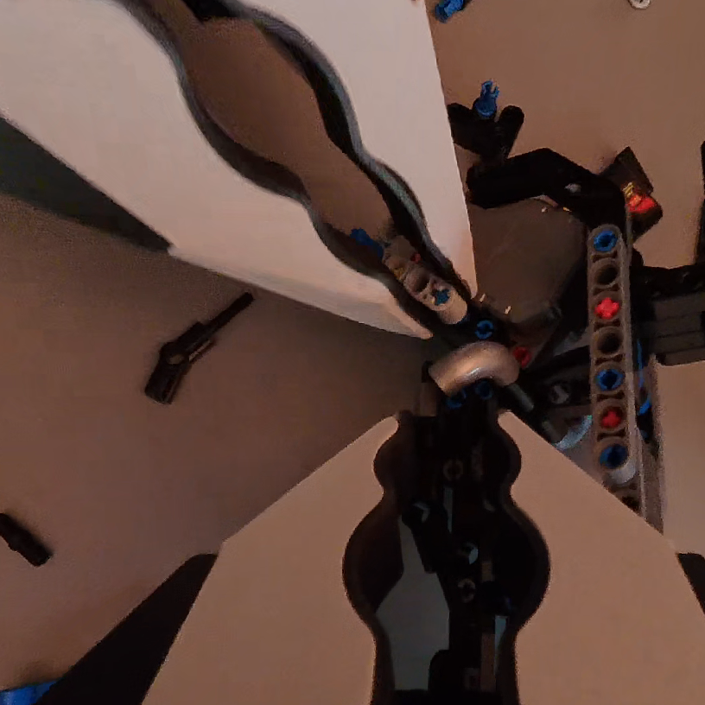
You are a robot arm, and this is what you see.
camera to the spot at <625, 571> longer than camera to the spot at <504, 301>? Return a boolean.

false

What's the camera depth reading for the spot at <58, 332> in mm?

roughly 207 millimeters

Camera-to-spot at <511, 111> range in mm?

roughly 227 millimeters

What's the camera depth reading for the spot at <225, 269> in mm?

roughly 144 millimeters

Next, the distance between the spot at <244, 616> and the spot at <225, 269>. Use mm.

roughly 78 millimeters

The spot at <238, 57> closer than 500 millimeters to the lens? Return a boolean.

true

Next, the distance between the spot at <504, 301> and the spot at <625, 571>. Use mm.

roughly 88 millimeters

